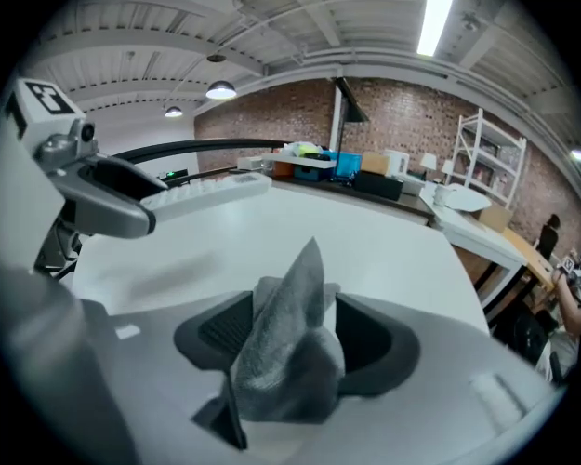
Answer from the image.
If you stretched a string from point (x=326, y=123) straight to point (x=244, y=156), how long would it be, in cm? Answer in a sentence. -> The estimated distance from point (x=244, y=156) to point (x=326, y=123) is 230.7 cm.
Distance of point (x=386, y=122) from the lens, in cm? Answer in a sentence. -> Point (x=386, y=122) sits 157.8 cm from the camera.
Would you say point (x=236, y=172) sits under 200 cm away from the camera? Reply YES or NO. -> YES
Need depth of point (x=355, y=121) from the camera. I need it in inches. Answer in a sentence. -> From where the picture was taken, point (x=355, y=121) is about 21.0 in away.
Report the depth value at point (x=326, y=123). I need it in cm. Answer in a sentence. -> In this image, the depth of point (x=326, y=123) is roughly 207.1 cm.
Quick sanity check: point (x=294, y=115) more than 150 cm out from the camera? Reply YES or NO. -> YES
